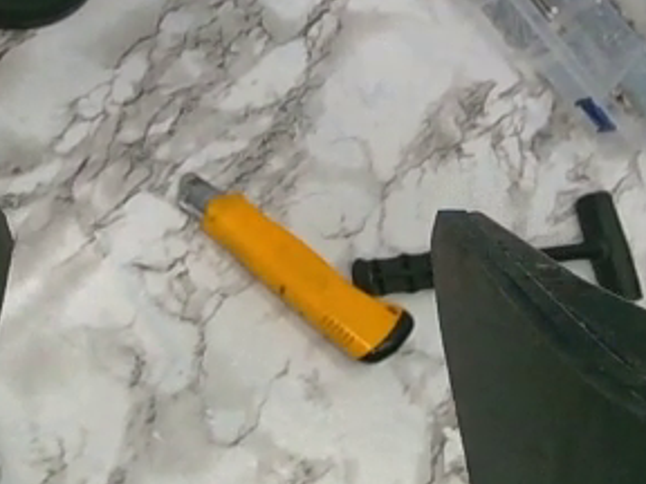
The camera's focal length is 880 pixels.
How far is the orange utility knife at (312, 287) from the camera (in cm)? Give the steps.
Real size ≈ 13.9 cm
Endpoints: (178, 194), (397, 347)
Size in pixels = √((397 − 178)² + (347 − 194)²) = 267 px
Depth = focal length × real size / size in pixels = 880 × 13.9 / 267 = 45.8 cm
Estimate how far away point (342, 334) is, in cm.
45.1
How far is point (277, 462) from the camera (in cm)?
43.0
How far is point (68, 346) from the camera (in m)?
0.408
